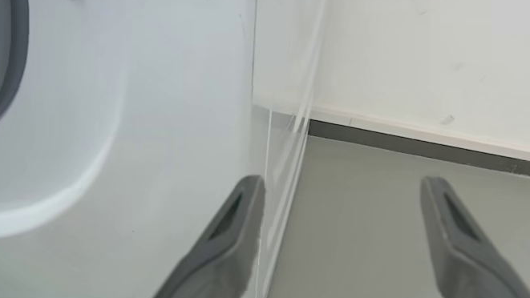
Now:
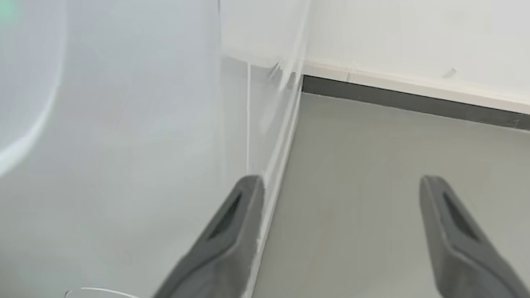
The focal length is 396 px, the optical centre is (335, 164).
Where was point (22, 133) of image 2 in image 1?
[67, 186]
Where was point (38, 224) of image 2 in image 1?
[69, 267]
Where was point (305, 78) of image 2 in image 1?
[312, 122]
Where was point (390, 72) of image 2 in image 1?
[392, 118]
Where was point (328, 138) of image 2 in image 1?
[332, 181]
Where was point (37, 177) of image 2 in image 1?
[76, 225]
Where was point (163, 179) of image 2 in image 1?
[191, 230]
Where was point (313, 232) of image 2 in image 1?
[317, 273]
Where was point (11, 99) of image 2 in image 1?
[60, 157]
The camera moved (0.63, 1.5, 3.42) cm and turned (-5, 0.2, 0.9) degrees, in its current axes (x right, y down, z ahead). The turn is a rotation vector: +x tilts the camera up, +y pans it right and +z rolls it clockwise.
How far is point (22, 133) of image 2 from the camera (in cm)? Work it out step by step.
In image 1: (67, 186)
Lens distortion: too large to triangulate
Depth by eye ≈ 25.4 cm
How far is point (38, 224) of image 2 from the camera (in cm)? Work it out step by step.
In image 1: (69, 267)
Lens distortion: too large to triangulate
Depth by eye ≈ 30.2 cm
